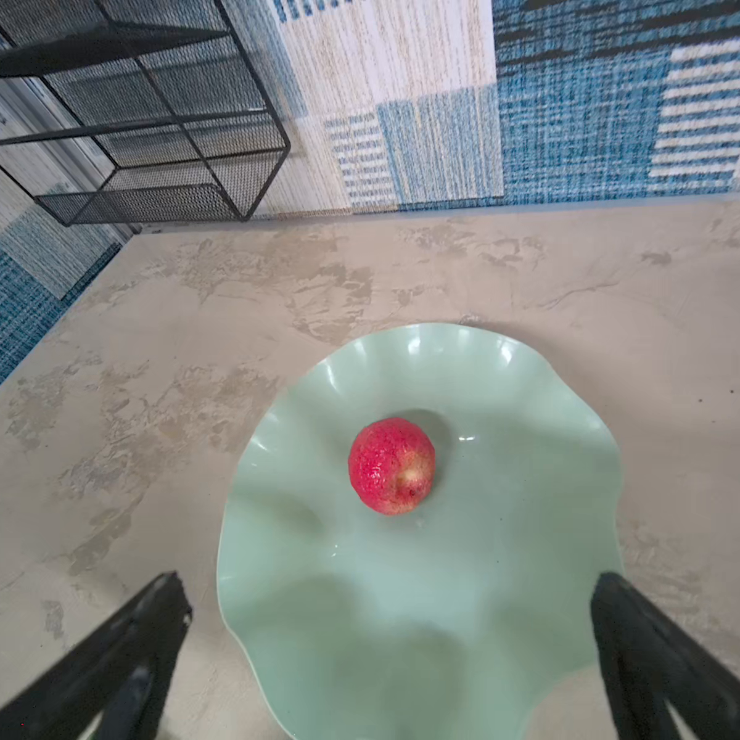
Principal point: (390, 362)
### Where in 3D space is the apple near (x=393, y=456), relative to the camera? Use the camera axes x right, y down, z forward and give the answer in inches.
(0.1, 2.1, 10.3)

